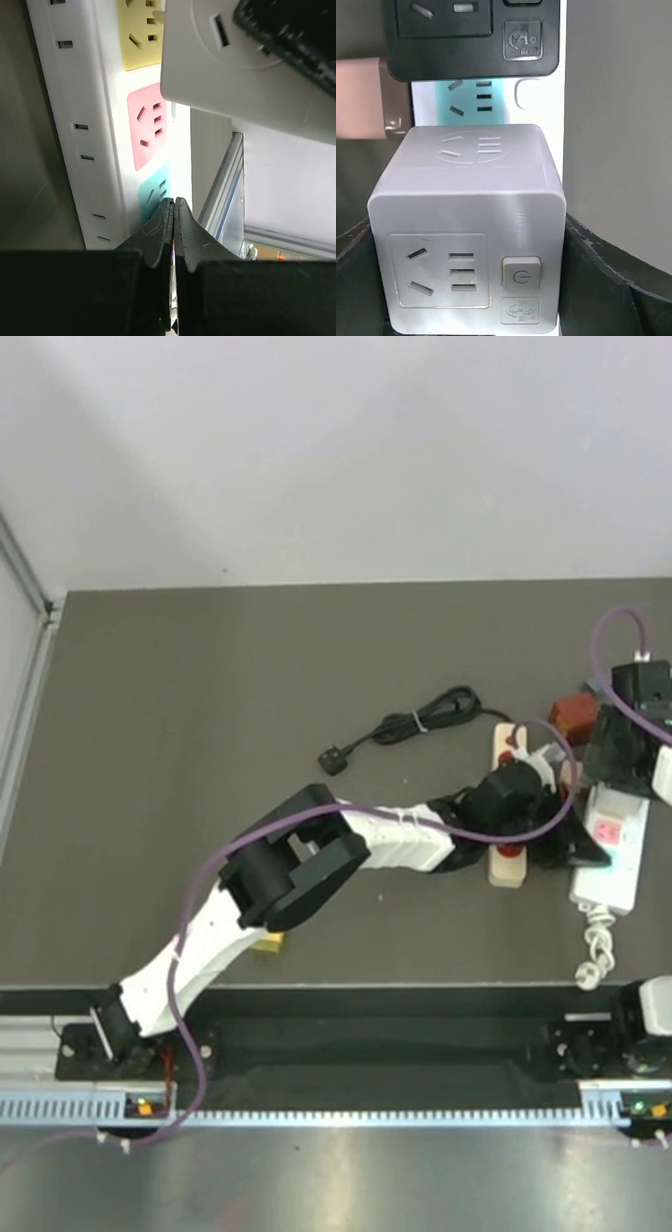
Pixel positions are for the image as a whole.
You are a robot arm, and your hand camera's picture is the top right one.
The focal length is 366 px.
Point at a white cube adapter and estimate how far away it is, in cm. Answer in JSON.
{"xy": [468, 237], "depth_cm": 11.0}
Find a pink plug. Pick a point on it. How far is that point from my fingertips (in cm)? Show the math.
Where the fingertips would meet: at (472, 214), depth ≈ 14.9 cm
Pink plug: at (356, 110), depth ≈ 18.5 cm
Forward = object depth - fingertip depth = 18.5 - 14.9 = 3.6 cm
Right of the fingertips ≈ -6.0 cm
Down from the fingertips ≈ -4.8 cm
Total distance = √(forward² + right² + down²) = √(3.6² + (-6.0)² + (-4.8)²) = 8.5 cm
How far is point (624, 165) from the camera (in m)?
0.23
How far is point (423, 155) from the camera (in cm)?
12.7
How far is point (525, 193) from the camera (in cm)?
10.4
